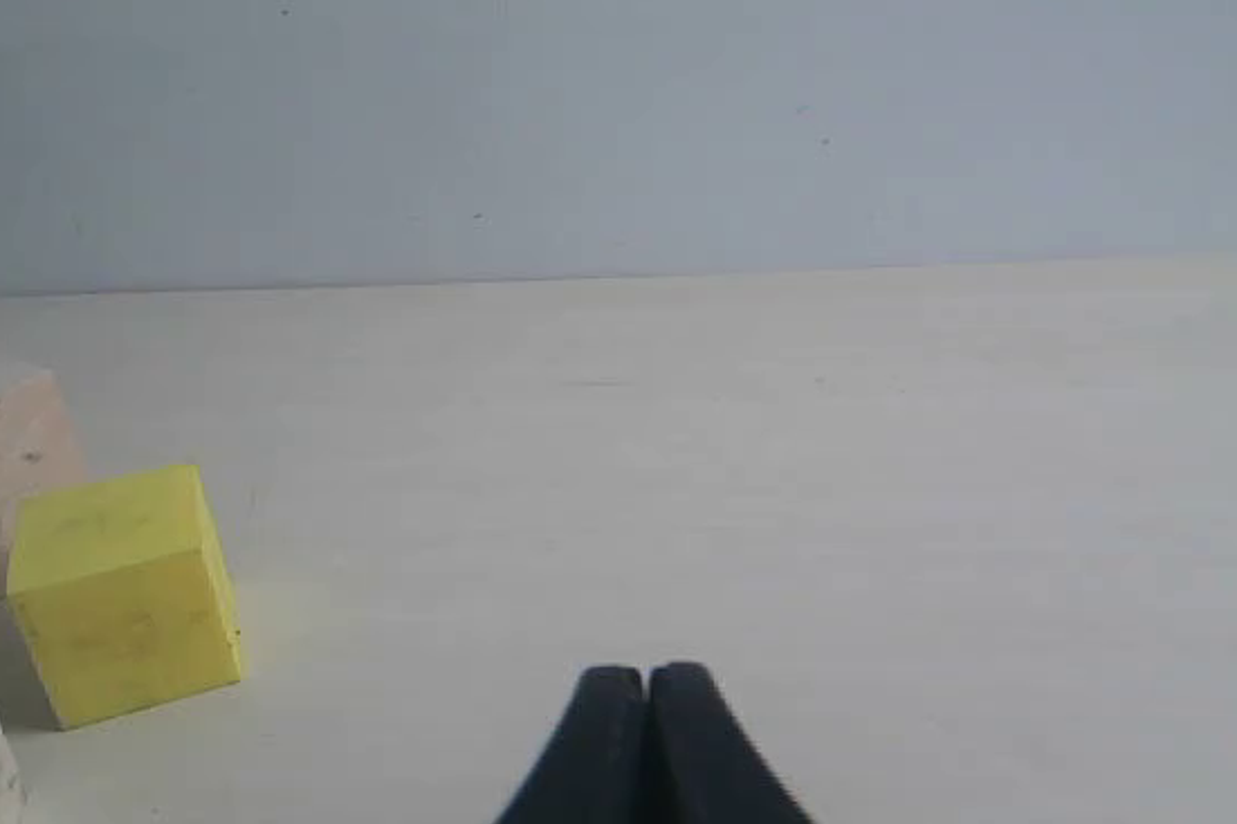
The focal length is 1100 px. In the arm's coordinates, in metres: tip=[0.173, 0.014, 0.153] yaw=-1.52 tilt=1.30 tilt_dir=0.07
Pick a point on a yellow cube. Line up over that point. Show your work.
Yellow cube: at (120, 589)
Where the gripper would land: below the image
Gap right in the image ≈ -0.172 m
Gap up in the image ≈ 0.187 m
Image right, in the arm's axes = (cos(yaw), sin(yaw)) = (cos(-1.52), sin(-1.52)) = (0.051, -0.999)
Image up, in the arm's axes = (-sin(yaw), cos(yaw)) = (0.999, 0.051)
Move = gap right × image right + gap up × image up = -0.172 × (0.051, -0.999) + 0.187 × (0.999, 0.051) = (0.178, 0.181) m
New position = tip + move = (0.173, 0.014) + (0.178, 0.181) = (0.351, 0.195) m
Distance to move = √(0.178² + 0.181²) = 0.254 m
Lined up already (within 0.02 m)? 0.254 ≥ 0.02, so no
